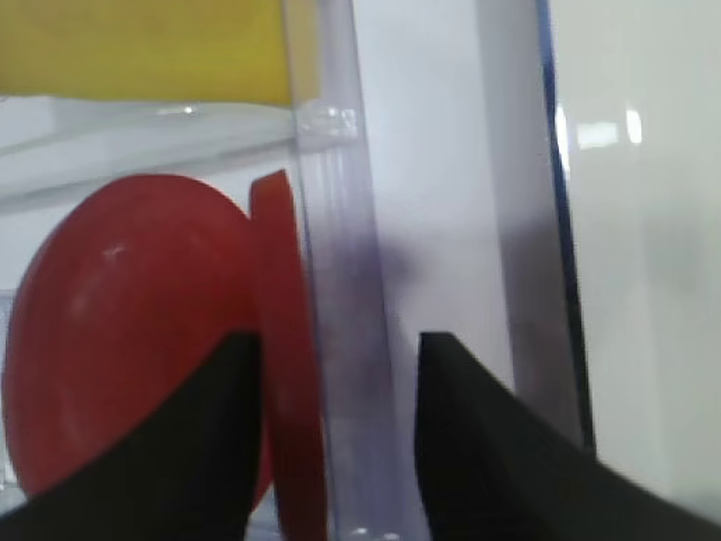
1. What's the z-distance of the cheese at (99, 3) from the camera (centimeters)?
14 centimeters
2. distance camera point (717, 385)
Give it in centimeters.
14 centimeters
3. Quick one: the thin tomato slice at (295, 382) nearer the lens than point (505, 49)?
yes
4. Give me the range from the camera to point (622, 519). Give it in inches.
3 inches
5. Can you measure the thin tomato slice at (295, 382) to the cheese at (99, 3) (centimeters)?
9 centimeters
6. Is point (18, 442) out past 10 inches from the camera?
no
